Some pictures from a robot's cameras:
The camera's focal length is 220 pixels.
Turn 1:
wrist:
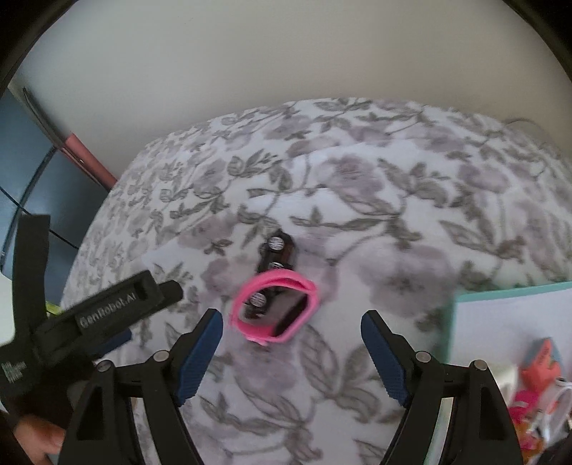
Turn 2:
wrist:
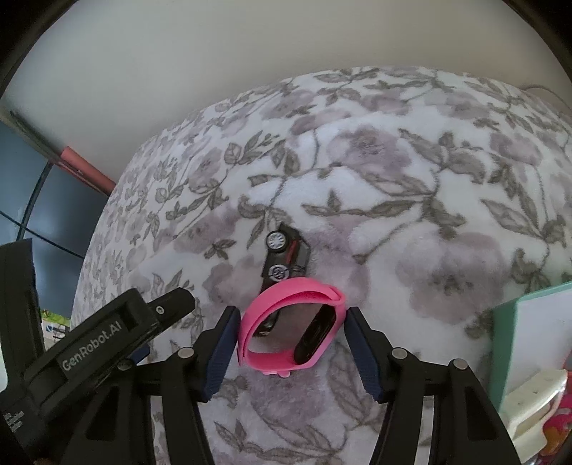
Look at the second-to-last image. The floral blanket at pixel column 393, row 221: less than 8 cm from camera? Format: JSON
{"estimate": false}
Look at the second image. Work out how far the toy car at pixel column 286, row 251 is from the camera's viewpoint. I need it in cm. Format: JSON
{"estimate_cm": 12.8}
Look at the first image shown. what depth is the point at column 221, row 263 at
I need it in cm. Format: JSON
{"estimate_cm": 21.6}
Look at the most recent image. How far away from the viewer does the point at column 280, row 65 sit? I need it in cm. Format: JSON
{"estimate_cm": 27.2}
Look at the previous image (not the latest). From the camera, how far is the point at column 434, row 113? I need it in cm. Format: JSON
{"estimate_cm": 21.4}
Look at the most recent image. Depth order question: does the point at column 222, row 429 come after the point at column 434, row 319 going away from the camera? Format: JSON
{"estimate": true}
